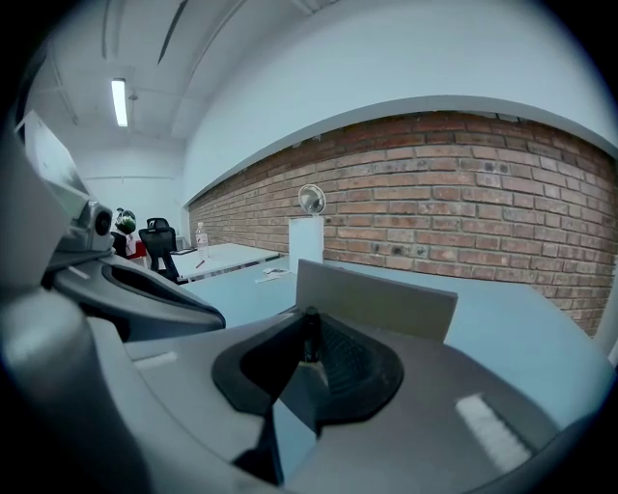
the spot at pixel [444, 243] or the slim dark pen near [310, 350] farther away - The spot at pixel [444, 243].
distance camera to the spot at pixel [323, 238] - 58 cm.
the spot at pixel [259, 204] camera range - 103 cm.
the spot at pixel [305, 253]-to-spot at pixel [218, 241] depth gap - 110 cm.
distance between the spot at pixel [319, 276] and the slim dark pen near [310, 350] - 7 cm.
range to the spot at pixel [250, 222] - 113 cm.
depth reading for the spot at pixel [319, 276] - 15 cm.
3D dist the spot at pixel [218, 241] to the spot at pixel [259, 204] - 100 cm.
